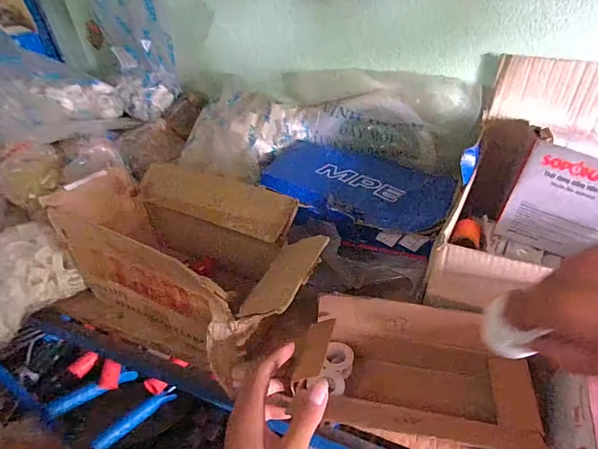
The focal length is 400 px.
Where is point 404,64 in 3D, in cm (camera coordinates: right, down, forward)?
(16.8, -24.6, 64.6)

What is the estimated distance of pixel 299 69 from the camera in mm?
738

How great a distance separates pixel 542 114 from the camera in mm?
570

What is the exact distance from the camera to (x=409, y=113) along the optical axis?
2.137 ft

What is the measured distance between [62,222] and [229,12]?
450 mm

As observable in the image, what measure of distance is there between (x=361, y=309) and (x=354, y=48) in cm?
44.2

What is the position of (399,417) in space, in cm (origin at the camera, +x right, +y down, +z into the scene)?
(11.2, 21.3, 41.1)

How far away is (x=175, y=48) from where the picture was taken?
0.788 m

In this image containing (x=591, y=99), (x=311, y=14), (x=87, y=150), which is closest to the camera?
(x=591, y=99)

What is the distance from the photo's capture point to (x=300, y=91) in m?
0.732

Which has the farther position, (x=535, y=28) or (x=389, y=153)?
(x=389, y=153)

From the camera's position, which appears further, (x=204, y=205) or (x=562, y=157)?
(x=204, y=205)

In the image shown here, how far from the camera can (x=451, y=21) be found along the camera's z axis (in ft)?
1.929

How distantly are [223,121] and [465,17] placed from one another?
1.272 feet

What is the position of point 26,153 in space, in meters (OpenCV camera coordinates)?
(-0.440, -0.110, 0.686)

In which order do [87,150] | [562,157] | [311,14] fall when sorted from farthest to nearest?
[311,14] > [87,150] > [562,157]

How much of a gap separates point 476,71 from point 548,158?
199mm

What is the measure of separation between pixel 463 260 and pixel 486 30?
13.84 inches

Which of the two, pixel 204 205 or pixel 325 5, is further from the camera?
pixel 325 5

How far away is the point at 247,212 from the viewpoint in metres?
0.547

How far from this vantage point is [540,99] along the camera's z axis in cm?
56.2

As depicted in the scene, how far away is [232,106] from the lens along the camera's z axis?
686 millimetres

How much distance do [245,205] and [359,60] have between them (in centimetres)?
32.7
